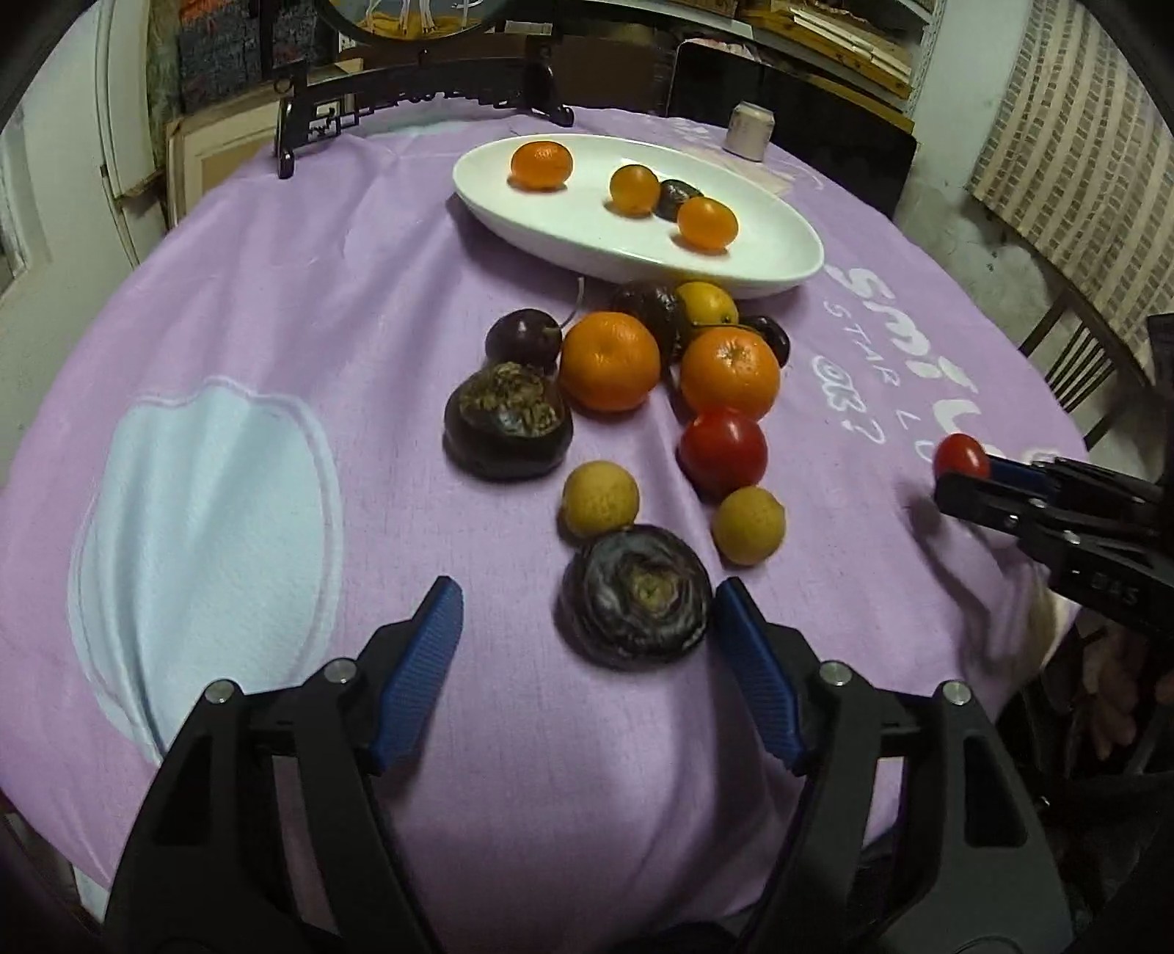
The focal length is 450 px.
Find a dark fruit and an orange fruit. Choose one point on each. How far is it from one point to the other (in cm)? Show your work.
Dark fruit: pixel (637, 594), depth ≈ 11.0 cm
Orange fruit: pixel (609, 369), depth ≈ 15.7 cm
Difference in the image plane ≈ 6.7 cm
Depth difference = 15.7 − 11.0 = 4.7 cm
Straight-line distance = √(difference in the image plane² + depth difference²) = √(6.7² + 4.7²) = 8.2 cm
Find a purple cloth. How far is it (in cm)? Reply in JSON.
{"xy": [234, 492], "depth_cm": 12.3}
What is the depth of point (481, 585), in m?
0.12
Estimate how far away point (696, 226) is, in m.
0.25
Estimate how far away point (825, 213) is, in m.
0.41
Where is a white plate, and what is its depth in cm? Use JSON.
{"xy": [527, 223], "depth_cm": 18.9}
